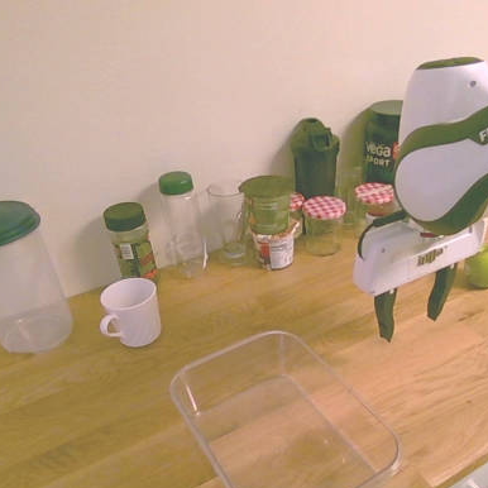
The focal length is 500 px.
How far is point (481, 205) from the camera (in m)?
0.411
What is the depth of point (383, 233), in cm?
57.8
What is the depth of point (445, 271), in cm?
66.9
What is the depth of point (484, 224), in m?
0.643
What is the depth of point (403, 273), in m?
0.612
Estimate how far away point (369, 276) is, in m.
0.584
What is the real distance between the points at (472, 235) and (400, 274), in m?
0.122
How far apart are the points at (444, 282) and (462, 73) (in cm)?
28.2
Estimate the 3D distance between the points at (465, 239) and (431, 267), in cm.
6.1
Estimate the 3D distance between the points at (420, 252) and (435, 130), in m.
0.212
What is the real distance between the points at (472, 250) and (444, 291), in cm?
6.6
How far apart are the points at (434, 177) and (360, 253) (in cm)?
16.9
